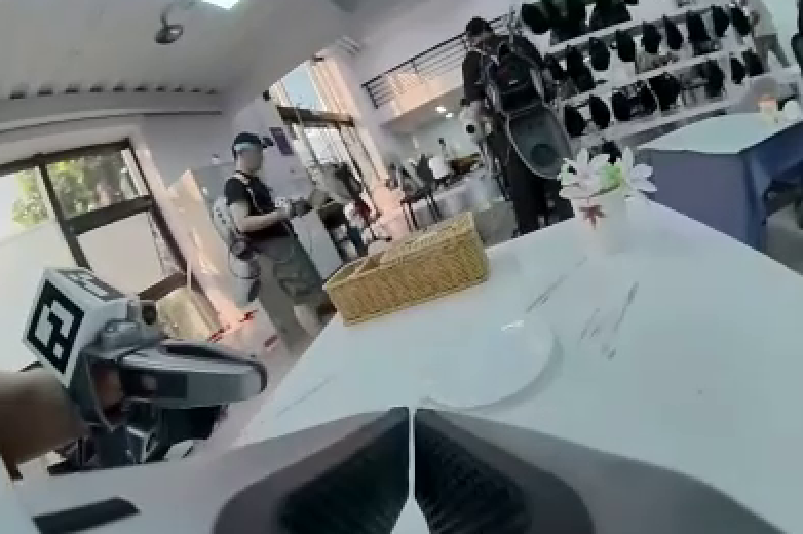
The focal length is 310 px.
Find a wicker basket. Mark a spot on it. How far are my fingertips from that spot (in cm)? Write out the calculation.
Where the fingertips would meet: at (396, 407), depth ≈ 10.7 cm
Wicker basket: at (442, 259), depth ≈ 52.7 cm
Forward = object depth - fingertip depth = 52.7 - 10.7 = 42.0 cm
Right of the fingertips ≈ 5.3 cm
Down from the fingertips ≈ -5.7 cm
Total distance = sqrt(forward^2 + right^2 + down^2) = sqrt(42.0^2 + 5.3^2 + (-5.7)^2) = 42.7 cm
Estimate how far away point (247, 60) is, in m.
2.845
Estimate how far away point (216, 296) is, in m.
2.716
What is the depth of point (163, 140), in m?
2.465
